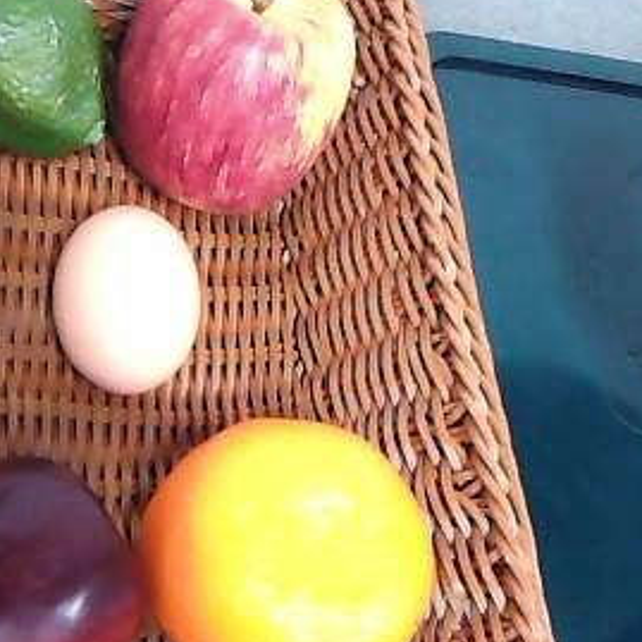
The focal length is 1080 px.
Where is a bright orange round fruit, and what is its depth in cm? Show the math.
Position in the image: (287, 552)
Endpoints: (172, 638), (404, 483)
Apparent size = √((404 − 172)² + (638 − 483)²) = 279 px
Actual size ≈ 7.3 cm
Depth = focal length × actual size / apparent size = 1080 × 7.3 / 279 = 28.3 cm
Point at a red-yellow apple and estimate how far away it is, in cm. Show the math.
Position in the image: (235, 75)
Endpoints: (124, 40), (335, 122)
Apparent size = √((335 − 124)² + (122 − 40)²) = 226 px
Actual size ≈ 6.7 cm
Depth = focal length × actual size / apparent size = 1080 × 6.7 / 226 = 32.0 cm
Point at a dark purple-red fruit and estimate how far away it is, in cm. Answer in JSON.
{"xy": [5, 576], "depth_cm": 24.4}
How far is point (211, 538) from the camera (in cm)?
26.8
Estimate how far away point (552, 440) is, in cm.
38.7
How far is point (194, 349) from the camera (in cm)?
35.2
